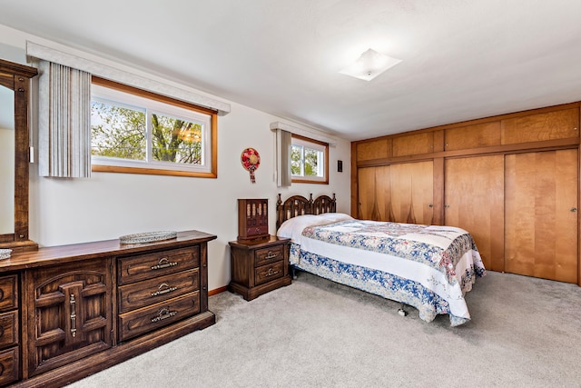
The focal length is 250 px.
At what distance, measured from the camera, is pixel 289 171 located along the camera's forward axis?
3.81 metres

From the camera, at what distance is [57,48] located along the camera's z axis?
1.97 m

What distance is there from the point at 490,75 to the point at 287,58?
81.5 inches

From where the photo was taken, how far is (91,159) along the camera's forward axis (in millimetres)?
2117

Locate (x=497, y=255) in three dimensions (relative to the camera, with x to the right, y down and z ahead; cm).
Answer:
(321, 96, 384)

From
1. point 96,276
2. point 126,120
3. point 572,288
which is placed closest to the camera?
point 96,276

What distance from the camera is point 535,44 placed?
1.95 metres

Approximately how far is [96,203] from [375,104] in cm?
329

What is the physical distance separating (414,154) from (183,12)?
4.24m

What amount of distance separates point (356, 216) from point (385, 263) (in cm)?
294

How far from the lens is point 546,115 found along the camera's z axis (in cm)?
344

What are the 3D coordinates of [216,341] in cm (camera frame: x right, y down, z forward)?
(-61, 121, 204)

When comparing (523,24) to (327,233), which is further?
(327,233)

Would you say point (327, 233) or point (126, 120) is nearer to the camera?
point (126, 120)

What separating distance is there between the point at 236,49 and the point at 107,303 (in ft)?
7.11

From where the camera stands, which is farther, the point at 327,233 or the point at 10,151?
the point at 327,233

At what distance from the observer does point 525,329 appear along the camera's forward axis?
2.18 metres

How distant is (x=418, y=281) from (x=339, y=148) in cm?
338

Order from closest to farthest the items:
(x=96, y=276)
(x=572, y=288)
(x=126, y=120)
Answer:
1. (x=96, y=276)
2. (x=126, y=120)
3. (x=572, y=288)

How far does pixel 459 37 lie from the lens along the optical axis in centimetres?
187

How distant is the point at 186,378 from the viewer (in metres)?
1.63

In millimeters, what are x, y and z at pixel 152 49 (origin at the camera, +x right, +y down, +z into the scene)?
(-1145, -1194, 2045)

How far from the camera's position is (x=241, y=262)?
2.96 meters
